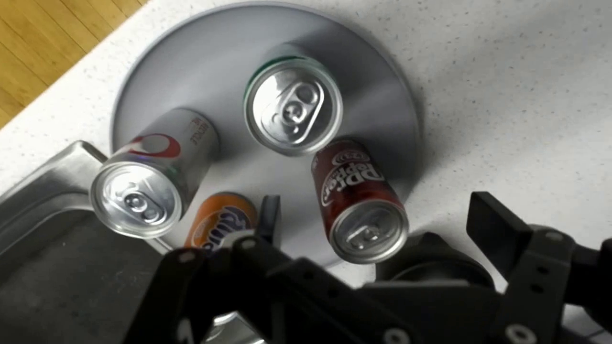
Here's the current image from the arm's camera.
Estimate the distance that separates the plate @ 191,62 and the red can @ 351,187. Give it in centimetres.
15.7 centimetres
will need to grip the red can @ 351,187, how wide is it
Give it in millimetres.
52 millimetres
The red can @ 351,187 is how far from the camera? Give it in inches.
9.3 inches
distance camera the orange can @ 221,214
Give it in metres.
0.295 metres
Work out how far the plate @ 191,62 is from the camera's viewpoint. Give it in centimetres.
27.2 centimetres
